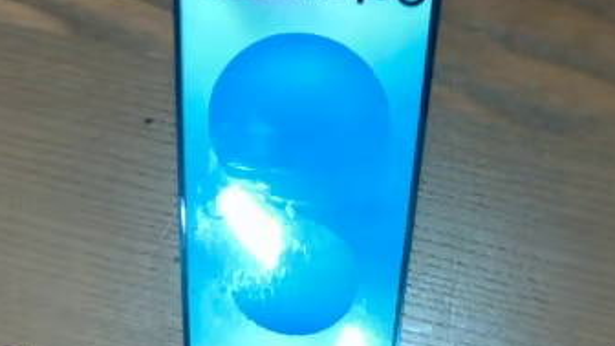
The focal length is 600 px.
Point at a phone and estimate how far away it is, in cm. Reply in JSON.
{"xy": [308, 8], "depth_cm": 16.9}
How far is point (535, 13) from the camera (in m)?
0.17
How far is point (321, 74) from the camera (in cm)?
17.5
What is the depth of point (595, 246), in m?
0.20
